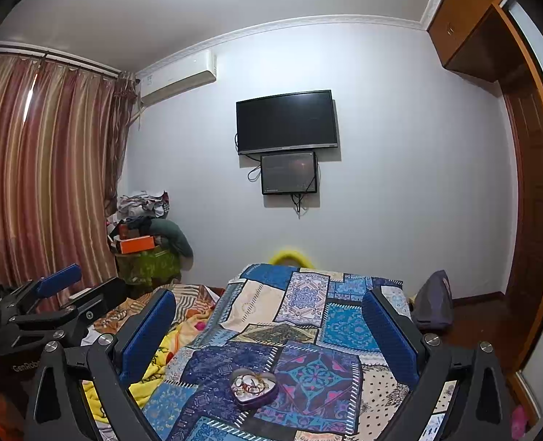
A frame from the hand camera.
<question>Find the real distance, not the image one, between the spot at (384, 143) and the spot at (209, 170).
A. 32 centimetres
B. 138 centimetres
C. 66 centimetres</question>
<answer>B</answer>
<question>Depth-wise, the spot at (142, 208) or the spot at (316, 271): which comes first?
A. the spot at (316, 271)
B. the spot at (142, 208)</question>
<answer>A</answer>
<question>From the camera, how far is the spot at (209, 170)?
A. 178 centimetres
B. 32 centimetres
C. 57 centimetres
D. 101 centimetres</question>
<answer>A</answer>
